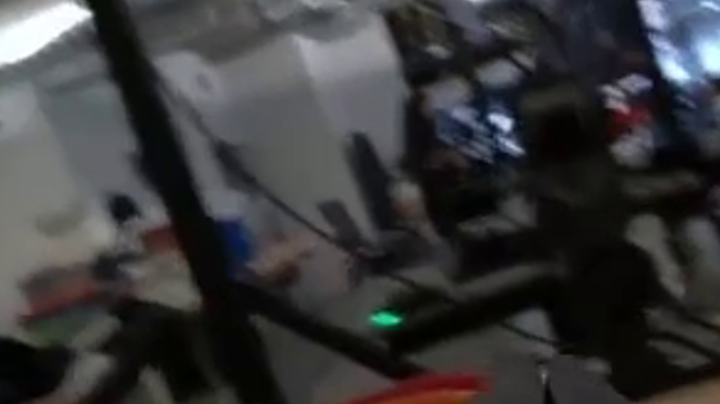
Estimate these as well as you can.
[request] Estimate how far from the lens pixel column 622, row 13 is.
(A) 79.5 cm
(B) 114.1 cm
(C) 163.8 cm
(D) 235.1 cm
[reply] (B) 114.1 cm
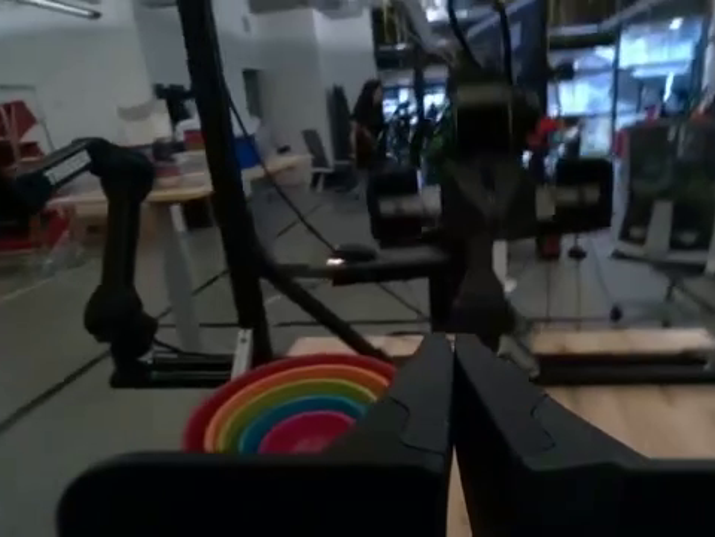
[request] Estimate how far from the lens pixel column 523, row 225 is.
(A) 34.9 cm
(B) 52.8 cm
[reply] (A) 34.9 cm
